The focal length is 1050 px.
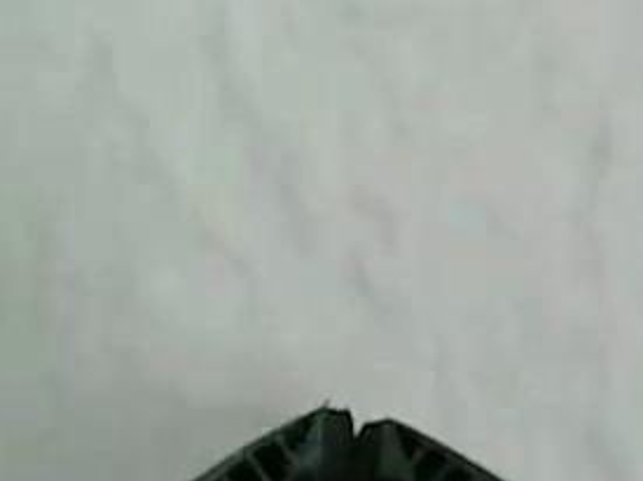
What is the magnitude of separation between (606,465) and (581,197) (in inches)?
1.91

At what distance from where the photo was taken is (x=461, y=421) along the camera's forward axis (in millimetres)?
180

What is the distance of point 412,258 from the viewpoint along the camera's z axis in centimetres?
19.4

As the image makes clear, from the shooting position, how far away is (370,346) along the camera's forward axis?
190mm

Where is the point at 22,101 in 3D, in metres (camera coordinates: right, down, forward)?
(-0.064, -0.030, 0.236)

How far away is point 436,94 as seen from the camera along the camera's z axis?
8.10 inches

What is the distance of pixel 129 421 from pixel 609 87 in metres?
0.109

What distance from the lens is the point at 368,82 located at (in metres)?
0.212

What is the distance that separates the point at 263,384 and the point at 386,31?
7.6 centimetres

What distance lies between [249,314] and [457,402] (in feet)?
0.146

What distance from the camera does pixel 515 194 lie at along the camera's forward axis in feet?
0.632

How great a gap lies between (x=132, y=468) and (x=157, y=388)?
1.5 centimetres

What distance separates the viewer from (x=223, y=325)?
0.202 metres

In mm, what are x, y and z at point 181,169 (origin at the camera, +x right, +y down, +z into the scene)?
(-28, -14, 218)

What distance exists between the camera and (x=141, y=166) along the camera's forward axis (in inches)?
8.72

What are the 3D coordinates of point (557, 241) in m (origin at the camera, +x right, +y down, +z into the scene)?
(0.042, 0.000, 0.186)

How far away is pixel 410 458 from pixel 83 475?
0.094 metres

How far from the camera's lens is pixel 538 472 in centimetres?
17.3
